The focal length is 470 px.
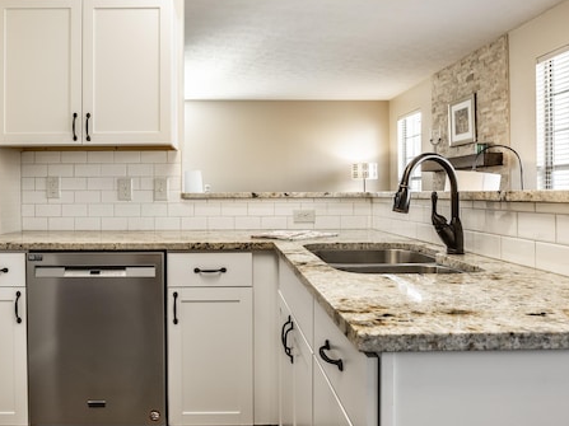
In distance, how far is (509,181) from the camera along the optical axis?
17.9ft

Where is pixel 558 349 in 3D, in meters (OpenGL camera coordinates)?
(0.40, -0.20, -0.74)

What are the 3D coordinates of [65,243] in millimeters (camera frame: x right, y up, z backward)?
(-906, -127, -1900)

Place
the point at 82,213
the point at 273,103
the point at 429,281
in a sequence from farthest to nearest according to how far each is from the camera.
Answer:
the point at 273,103 > the point at 82,213 > the point at 429,281

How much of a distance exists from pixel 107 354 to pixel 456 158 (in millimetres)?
5422

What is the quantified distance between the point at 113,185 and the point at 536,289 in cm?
210

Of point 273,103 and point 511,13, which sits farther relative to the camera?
point 273,103

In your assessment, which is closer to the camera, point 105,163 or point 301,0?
point 105,163

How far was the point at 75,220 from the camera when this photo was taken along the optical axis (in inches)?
99.0

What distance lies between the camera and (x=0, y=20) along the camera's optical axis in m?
2.16

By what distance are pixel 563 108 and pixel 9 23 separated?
15.2ft

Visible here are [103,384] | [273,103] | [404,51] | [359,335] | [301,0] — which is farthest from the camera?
[273,103]

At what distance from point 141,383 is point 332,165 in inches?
285

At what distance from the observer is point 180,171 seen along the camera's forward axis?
2.59 metres

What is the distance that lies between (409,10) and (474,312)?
4470 millimetres

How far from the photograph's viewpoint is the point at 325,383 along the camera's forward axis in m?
1.06

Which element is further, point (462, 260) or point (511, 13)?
point (511, 13)

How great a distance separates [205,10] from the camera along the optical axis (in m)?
4.37

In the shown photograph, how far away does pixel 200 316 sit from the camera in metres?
2.00

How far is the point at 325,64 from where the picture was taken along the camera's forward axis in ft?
21.1

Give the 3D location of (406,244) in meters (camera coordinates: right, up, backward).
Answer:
(0.48, -0.13, -1.95)

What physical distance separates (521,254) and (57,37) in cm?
215

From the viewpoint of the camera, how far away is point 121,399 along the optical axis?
1.96 meters
